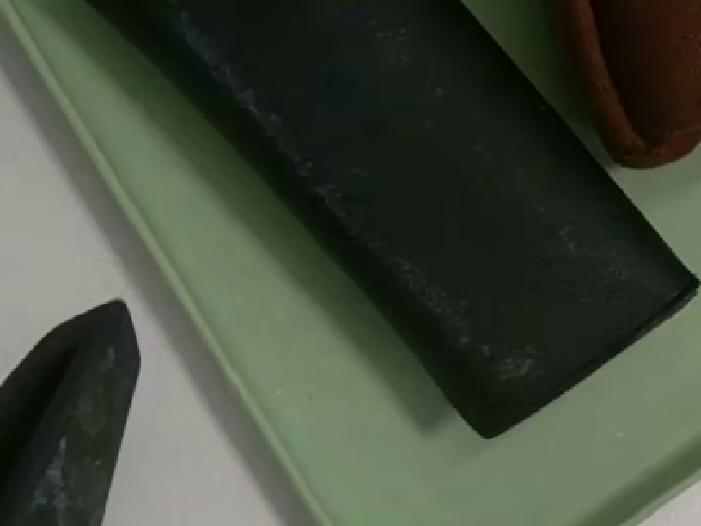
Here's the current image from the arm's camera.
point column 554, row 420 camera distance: 295 millimeters.
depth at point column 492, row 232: 266 millimeters.
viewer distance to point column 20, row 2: 299 millimeters.
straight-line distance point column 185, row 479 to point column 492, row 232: 103 millimeters.
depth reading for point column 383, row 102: 269 millimeters.
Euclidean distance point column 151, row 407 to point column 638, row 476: 138 millimeters.
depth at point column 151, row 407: 282 millimeters.
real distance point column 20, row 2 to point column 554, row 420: 185 millimeters.
